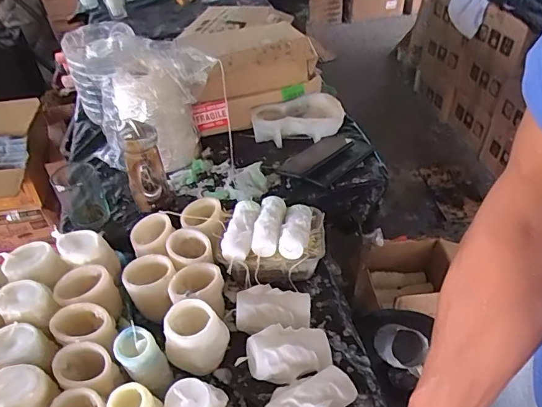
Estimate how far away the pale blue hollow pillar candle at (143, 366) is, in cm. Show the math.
Opposite edges: (121, 331), (167, 389)
Real size ≈ 9.6 cm
Apparent size = √((167 - 121)² + (389 - 331)²) = 74 px
Focal length ≈ 440 px
Depth = focal length · real size / apparent size = 440 · 9.6 / 74 = 57.1 cm
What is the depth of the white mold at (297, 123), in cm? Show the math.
Opposite edges: (254, 133), (344, 110)
Real size ≈ 19.3 cm
Apparent size = √((344 - 254)² + (133 - 110)²) = 93 px
Depth = focal length · real size / apparent size = 440 · 19.3 / 93 = 91.3 cm
